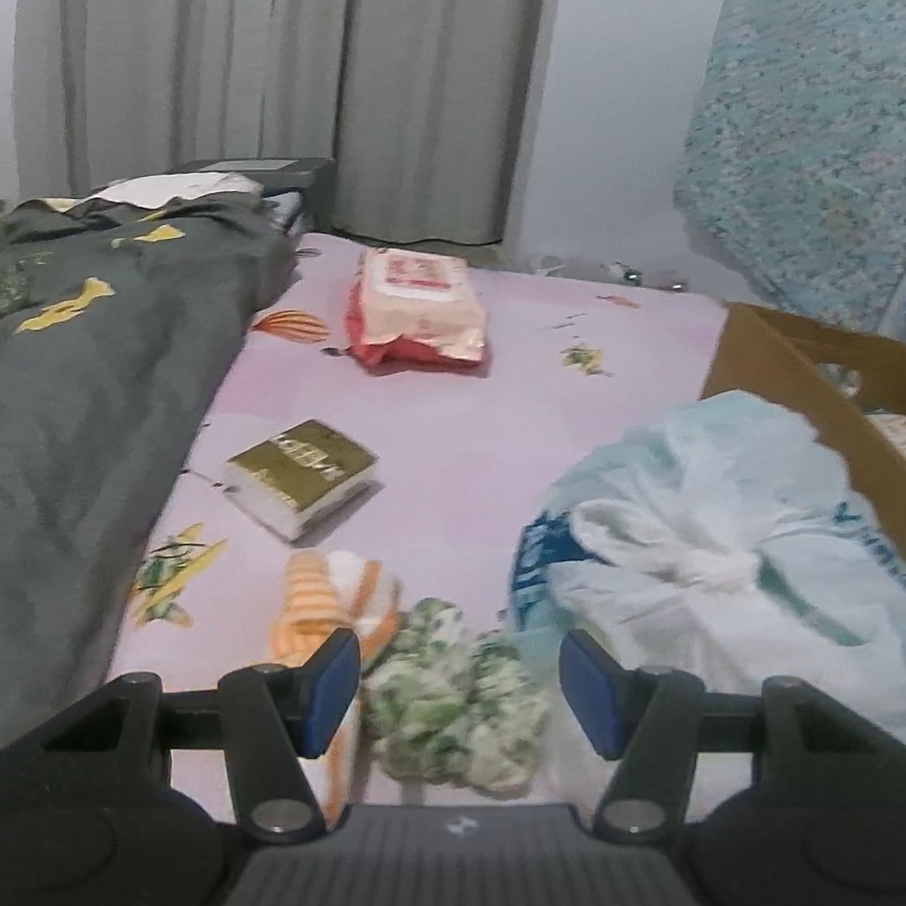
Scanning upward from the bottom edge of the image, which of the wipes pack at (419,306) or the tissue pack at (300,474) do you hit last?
The wipes pack.
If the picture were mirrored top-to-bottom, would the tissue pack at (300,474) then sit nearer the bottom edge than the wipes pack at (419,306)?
No.
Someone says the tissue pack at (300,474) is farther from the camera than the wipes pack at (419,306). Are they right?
No.
